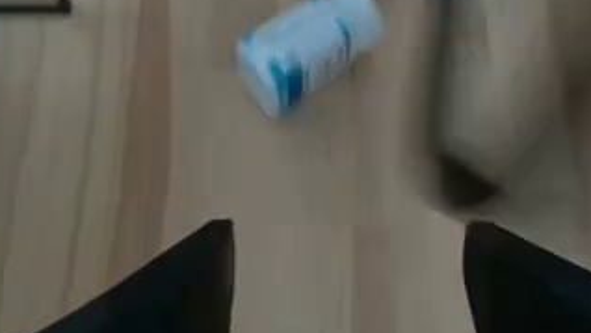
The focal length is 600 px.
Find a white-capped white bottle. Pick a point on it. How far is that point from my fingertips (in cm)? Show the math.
Where the fingertips would meet: pixel (361, 255), depth ≈ 11.0 cm
White-capped white bottle: pixel (298, 51), depth ≈ 33.3 cm
Forward = object depth − fingertip depth = 33.3 − 11.0 = 22.3 cm
Right of the fingertips ≈ -1.4 cm
Down from the fingertips ≈ -7.3 cm
Total distance = √(forward² + right² + down²) = √(22.3² + (-1.4)² + (-7.3)²) = 23.5 cm
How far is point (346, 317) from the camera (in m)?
0.33
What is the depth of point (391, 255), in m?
0.34
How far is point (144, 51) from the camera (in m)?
0.39
